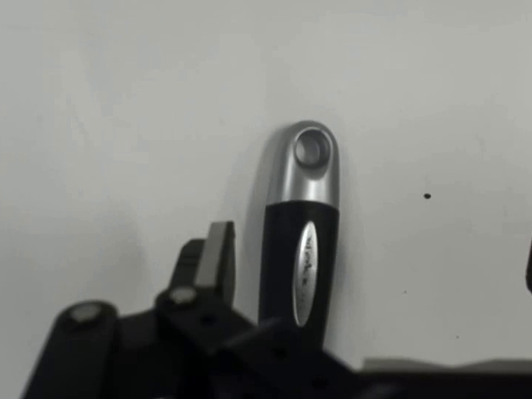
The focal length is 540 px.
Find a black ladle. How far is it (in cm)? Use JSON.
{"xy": [284, 232], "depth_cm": 20.2}
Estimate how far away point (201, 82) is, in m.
0.219
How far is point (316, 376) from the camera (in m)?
0.086
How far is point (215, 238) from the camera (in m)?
0.143
